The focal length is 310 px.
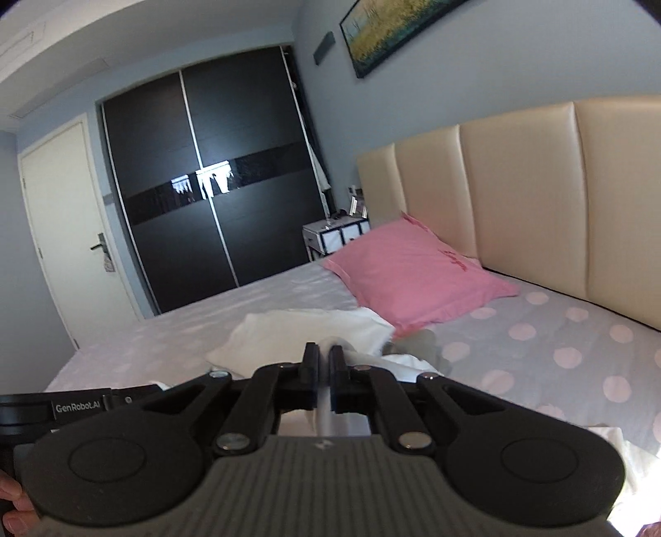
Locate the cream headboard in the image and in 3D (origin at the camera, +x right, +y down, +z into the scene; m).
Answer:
(517, 182), at (0.572, -0.289, 0.778)

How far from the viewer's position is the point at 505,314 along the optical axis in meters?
0.751

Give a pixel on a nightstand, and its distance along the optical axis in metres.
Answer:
(335, 236), 1.974 metres

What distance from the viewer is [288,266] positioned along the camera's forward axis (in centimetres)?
275.7

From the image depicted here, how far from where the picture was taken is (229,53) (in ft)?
7.044

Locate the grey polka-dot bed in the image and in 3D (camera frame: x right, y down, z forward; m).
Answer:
(558,331), at (0.566, 0.131, 0.598)

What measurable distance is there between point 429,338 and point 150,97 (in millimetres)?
2839

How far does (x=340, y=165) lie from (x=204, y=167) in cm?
115.0

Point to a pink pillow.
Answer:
[413,269]

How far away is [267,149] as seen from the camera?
2503 mm

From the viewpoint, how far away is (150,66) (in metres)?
1.938

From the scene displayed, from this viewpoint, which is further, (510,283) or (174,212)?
(174,212)

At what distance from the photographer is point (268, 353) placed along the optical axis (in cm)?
57.8

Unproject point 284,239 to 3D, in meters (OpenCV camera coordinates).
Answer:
(-0.384, -0.335, 2.700)

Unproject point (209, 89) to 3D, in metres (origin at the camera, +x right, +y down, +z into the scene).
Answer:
(-1.034, -1.652, 2.210)

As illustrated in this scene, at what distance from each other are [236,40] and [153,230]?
1891 mm

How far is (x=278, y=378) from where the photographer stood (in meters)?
0.092

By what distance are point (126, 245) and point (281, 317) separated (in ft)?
7.506

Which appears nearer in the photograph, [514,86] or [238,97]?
[514,86]

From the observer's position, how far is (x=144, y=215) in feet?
7.518

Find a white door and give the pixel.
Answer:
[62, 227]

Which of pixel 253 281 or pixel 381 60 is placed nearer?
pixel 381 60
